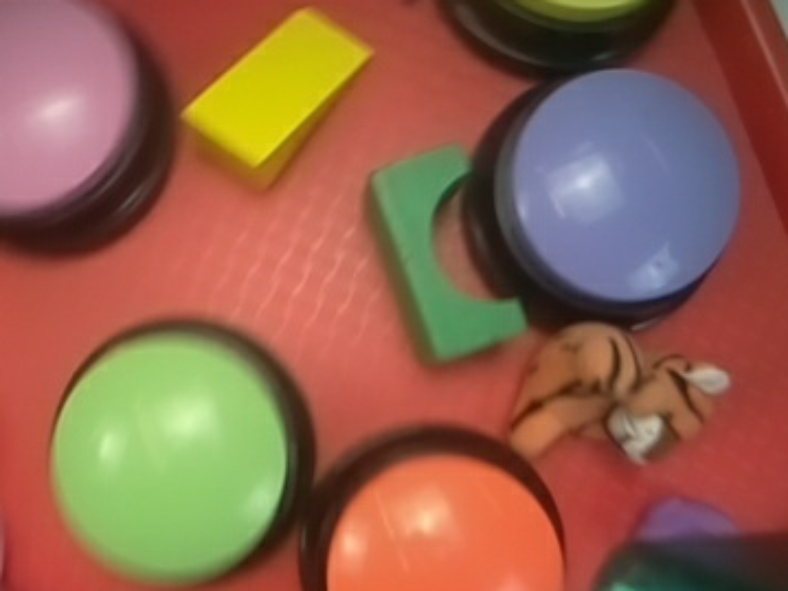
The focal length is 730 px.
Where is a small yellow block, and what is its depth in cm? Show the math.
Position in the image: (257, 113)
Edges: (240, 59), (318, 120)
Span in the image = sqrt((318 - 240)^2 + (120 - 59)^2) = 99 px
Real span ≈ 3.3 cm
Distance from the camera = focal length * real span / span in the image = 730 * 3.3 / 99 = 24.3 cm
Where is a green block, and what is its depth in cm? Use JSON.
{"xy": [457, 324], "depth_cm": 21.9}
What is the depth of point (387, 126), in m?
0.247
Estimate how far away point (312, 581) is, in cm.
23.0
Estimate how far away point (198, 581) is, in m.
0.228
